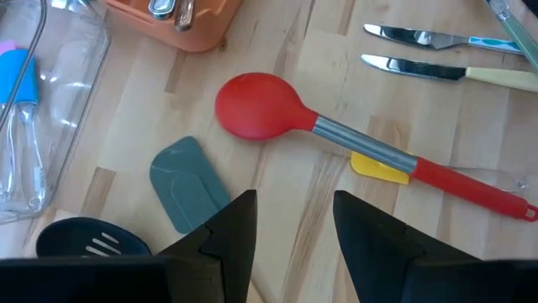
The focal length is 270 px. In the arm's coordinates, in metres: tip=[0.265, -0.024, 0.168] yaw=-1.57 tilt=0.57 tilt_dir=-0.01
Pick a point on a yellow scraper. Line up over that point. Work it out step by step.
Yellow scraper: pixel (378, 168)
Where the gripper would land: (281, 209)
Gap right in the image ≈ 0.097 m
Gap up in the image ≈ 0.039 m
Image right, in the arm's axes = (cos(yaw), sin(yaw)) = (cos(-1.57), sin(-1.57)) = (0.001, -1.000)
Image up, in the arm's axes = (-sin(yaw), cos(yaw)) = (1.000, 0.001)
Move = gap right × image right + gap up × image up = 0.097 × (0.001, -1.000) + 0.039 × (1.000, 0.001) = (0.039, -0.097) m
Goal = tip + move = (0.265, -0.024) + (0.039, -0.097) = (0.304, -0.121) m
Length of the move = √(0.039² + (-0.097)²) = 0.105 m
Already lined up (within 0.02 m)? 0.105 ≥ 0.02, so no
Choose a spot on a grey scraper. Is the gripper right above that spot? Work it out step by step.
Grey scraper: pixel (189, 182)
Where the gripper would land: (281, 209)
Gap right in the image ≈ -0.092 m
Gap up in the image ≈ 0.027 m
Image right, in the arm's axes = (cos(yaw), sin(yaw)) = (cos(-1.57), sin(-1.57)) = (0.001, -1.000)
Image up, in the arm's axes = (-sin(yaw), cos(yaw)) = (1.000, 0.001)
Move = gap right × image right + gap up × image up = -0.092 × (0.001, -1.000) + 0.027 × (1.000, 0.001) = (0.027, 0.092) m
Goal = tip + move = (0.265, -0.024) + (0.027, 0.092) = (0.292, 0.068) m
Length of the move = √(0.027² + 0.092²) = 0.096 m
Lined up (within 0.02 m)? 0.096 ≥ 0.02, so no
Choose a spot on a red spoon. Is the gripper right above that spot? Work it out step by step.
Red spoon: pixel (261, 106)
Where the gripper would land: (281, 209)
Gap right in the image ≈ -0.019 m
Gap up in the image ≈ 0.092 m
Image right, in the arm's axes = (cos(yaw), sin(yaw)) = (cos(-1.57), sin(-1.57)) = (0.001, -1.000)
Image up, in the arm's axes = (-sin(yaw), cos(yaw)) = (1.000, 0.001)
Move = gap right × image right + gap up × image up = -0.019 × (0.001, -1.000) + 0.092 × (1.000, 0.001) = (0.092, 0.019) m
Goal = tip + move = (0.265, -0.024) + (0.092, 0.019) = (0.357, -0.005) m
Length of the move = √(0.092² + 0.019²) = 0.094 m
Lined up (within 0.02 m)? 0.094 ≥ 0.02, so no
